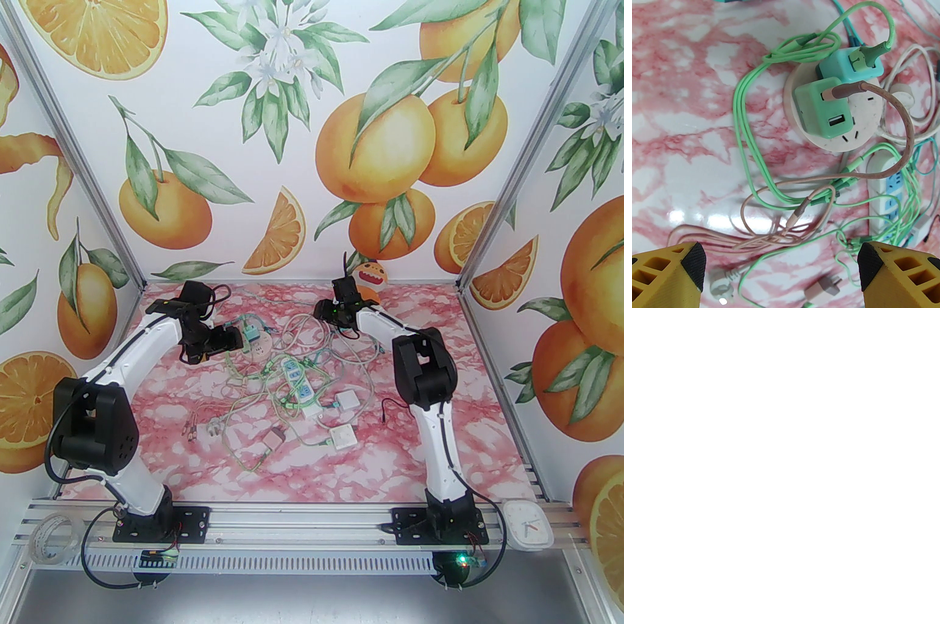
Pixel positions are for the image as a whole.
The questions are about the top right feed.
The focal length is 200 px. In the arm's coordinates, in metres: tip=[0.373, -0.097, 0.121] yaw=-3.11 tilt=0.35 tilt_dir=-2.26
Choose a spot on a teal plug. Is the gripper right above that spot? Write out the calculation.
Teal plug: pixel (849, 64)
Where the gripper would land: (742, 176)
Error right in the picture ≈ 0.067 m
Error up in the picture ≈ 0.100 m
Picture right, in the arm's axes = (cos(yaw), sin(yaw)) = (cos(-3.11), sin(-3.11)) = (-1.000, -0.032)
Picture up, in the arm's axes = (-sin(yaw), cos(yaw)) = (0.032, -1.000)
Move = error right * picture right + error up * picture up = 0.067 * (-1.000, -0.032) + 0.100 * (0.032, -1.000) = (-0.064, -0.102) m
New position = tip + move = (0.373, -0.097) + (-0.064, -0.102) = (0.309, -0.199) m
Distance to move = sqrt((-0.064)^2 + (-0.102)^2) = 0.120 m
Lined up (within 0.02 m)? 0.120 >= 0.02, so no
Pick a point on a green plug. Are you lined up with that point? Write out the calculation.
Green plug: pixel (823, 109)
Where the gripper would land: (742, 176)
Error right in the picture ≈ 0.046 m
Error up in the picture ≈ 0.067 m
Picture right, in the arm's axes = (cos(yaw), sin(yaw)) = (cos(-3.11), sin(-3.11)) = (-1.000, -0.032)
Picture up, in the arm's axes = (-sin(yaw), cos(yaw)) = (0.032, -1.000)
Move = error right * picture right + error up * picture up = 0.046 * (-1.000, -0.032) + 0.067 * (0.032, -1.000) = (-0.044, -0.068) m
New position = tip + move = (0.373, -0.097) + (-0.044, -0.068) = (0.329, -0.165) m
Distance to move = sqrt((-0.044)^2 + (-0.068)^2) = 0.081 m
Lined up (within 0.02 m)? 0.081 >= 0.02, so no
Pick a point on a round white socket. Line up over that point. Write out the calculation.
Round white socket: pixel (865, 119)
Where the gripper would land: (742, 176)
Error right in the picture ≈ 0.115 m
Error up in the picture ≈ 0.060 m
Picture right, in the arm's axes = (cos(yaw), sin(yaw)) = (cos(-3.11), sin(-3.11)) = (-1.000, -0.032)
Picture up, in the arm's axes = (-sin(yaw), cos(yaw)) = (0.032, -1.000)
Move = error right * picture right + error up * picture up = 0.115 * (-1.000, -0.032) + 0.060 * (0.032, -1.000) = (-0.113, -0.064) m
New position = tip + move = (0.373, -0.097) + (-0.113, -0.064) = (0.260, -0.161) m
Distance to move = sqrt((-0.113)^2 + (-0.064)^2) = 0.130 m
Lined up before moving (within 0.02 m)? 0.130 >= 0.02, so no
